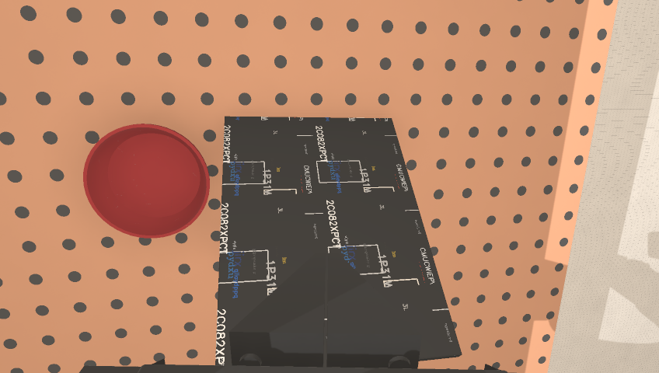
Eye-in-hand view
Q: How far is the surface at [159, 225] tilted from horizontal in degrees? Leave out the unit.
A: 68
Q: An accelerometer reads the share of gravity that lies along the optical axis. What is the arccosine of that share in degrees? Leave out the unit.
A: 19
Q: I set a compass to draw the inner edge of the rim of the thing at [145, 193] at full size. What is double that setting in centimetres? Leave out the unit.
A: 7
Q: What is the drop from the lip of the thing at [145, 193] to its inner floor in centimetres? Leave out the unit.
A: 2
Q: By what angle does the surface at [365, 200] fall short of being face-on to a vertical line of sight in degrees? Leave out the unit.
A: 51
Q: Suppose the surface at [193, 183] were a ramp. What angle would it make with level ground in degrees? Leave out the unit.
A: 0
